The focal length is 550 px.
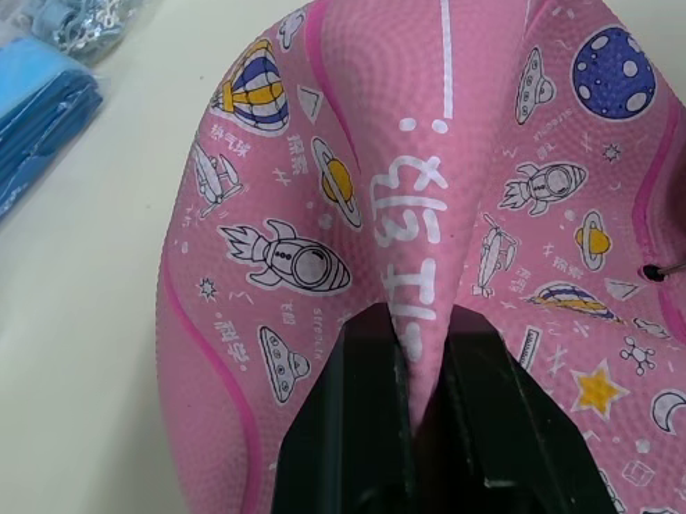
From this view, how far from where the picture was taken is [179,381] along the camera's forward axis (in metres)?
0.133

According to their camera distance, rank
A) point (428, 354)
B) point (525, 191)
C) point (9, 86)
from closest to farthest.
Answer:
1. point (428, 354)
2. point (525, 191)
3. point (9, 86)

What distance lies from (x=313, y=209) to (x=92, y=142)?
0.333 metres

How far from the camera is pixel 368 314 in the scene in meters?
0.076

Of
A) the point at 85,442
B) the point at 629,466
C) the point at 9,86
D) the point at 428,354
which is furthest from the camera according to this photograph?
the point at 9,86

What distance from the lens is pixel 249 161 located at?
12.9 centimetres

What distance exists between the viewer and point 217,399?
0.127 metres

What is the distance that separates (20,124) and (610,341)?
401 millimetres

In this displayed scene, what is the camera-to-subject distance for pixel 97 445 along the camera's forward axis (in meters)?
0.262

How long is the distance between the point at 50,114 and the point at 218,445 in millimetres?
353

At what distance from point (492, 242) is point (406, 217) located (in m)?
0.059

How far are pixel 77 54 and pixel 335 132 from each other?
431mm

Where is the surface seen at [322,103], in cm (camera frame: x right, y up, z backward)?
(-0.4, 3.0, -10.7)

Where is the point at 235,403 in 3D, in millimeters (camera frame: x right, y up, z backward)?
(-24, -33, -124)

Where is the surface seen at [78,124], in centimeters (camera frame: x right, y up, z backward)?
(-19.5, 9.8, -40.6)

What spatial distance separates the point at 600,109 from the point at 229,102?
0.294 feet

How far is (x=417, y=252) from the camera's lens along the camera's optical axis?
0.072 meters

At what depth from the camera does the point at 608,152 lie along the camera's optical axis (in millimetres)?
136

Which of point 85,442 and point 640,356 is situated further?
point 85,442

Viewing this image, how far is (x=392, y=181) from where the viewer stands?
0.075 meters

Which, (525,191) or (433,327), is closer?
(433,327)

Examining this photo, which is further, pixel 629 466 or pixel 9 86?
pixel 9 86

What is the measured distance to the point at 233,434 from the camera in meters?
0.123
